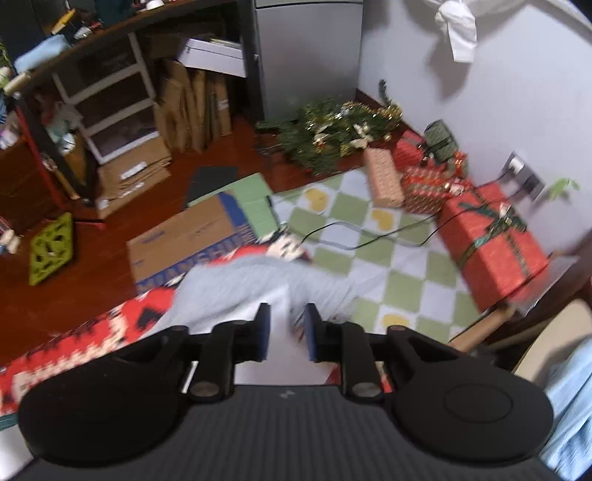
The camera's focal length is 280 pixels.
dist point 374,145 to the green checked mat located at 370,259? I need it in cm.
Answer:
54.4 cm.
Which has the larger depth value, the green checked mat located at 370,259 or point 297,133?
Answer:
Point 297,133.
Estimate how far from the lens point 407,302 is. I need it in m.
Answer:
0.760 m.
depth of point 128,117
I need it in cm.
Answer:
112.3 cm.
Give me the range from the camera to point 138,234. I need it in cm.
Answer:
95.7 cm.
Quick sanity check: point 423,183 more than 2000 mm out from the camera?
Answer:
No.
